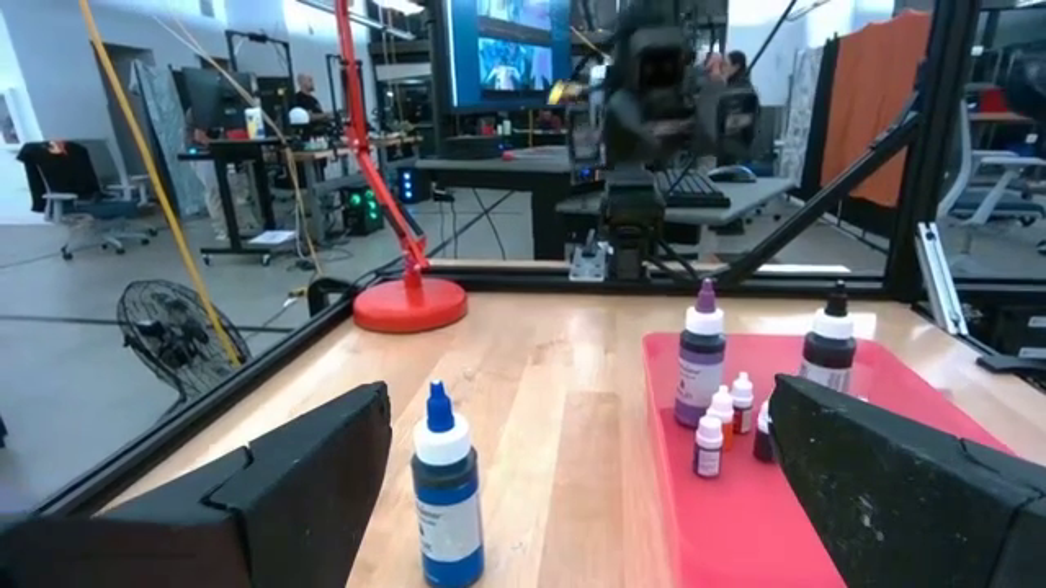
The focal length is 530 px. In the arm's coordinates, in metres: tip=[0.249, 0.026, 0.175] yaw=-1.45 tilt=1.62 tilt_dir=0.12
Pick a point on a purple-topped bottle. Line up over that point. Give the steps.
Purple-topped bottle: pixel (703, 355)
Where the gripper would land: below the picture
Error right in the picture ≈ 0.120 m
Error up in the picture ≈ 0.276 m
Picture right, in the arm's axes = (cos(yaw), sin(yaw)) = (cos(-1.45), sin(-1.45)) = (0.121, -0.993)
Picture up, in the arm's axes = (-sin(yaw), cos(yaw)) = (0.993, 0.121)
Move = error right · picture right + error up · picture up = 0.120 · (0.121, -0.993) + 0.276 · (0.993, 0.121) = (0.289, -0.086) m
Goal = tip + move = (0.249, 0.026) + (0.289, -0.086) = (0.538, -0.060) m
Length of the move = √(0.289² + (-0.086)²) = 0.302 m
Lined up before the move (within 0.02 m)? 0.302 ≥ 0.02, so no
